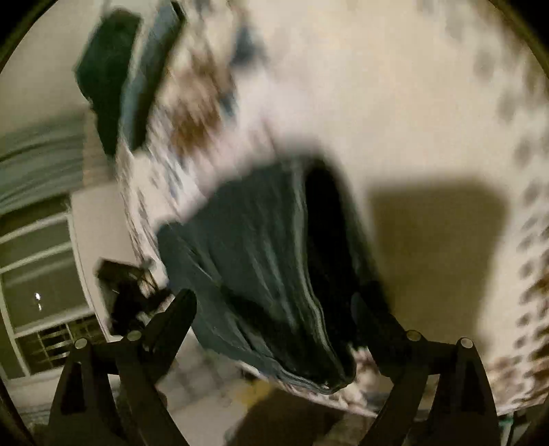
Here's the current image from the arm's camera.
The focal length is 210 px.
Operator: Estimate how far from the lens the spot at <317, 263> is. Measure in inches. No need to be exact.
Robot: 5
Operator: What's the front-to-back distance from the spot at <382, 238> to the spot at <110, 251>, relative to the camera, in inches? No need to be exact.
Robot: 47
Operator: I want the one farther from the camera, the spot at <100, 177> or the spot at <350, 241>.
Robot: spot at <100, 177>
Operator: Estimate, in the real 3D scene, the distance from the spot at <315, 257> to the spot at <110, 251>. Measure in inches. No need to be exact.
Robot: 70
Operator: how far away is the spot at <315, 257> from the camera in this shot
Measure in inches. No need to be exact.
Robot: 5
